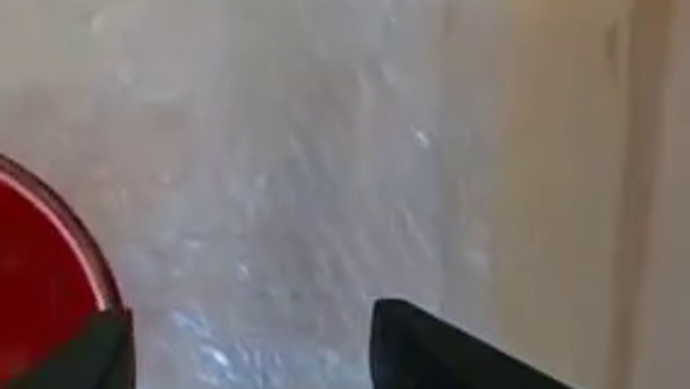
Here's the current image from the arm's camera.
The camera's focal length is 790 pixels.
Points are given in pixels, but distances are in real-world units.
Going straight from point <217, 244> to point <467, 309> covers 3.4 inches.
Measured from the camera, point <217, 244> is 9.8 inches away.
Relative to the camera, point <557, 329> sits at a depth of 11.1 inches.
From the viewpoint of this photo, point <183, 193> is 9.7 inches away.
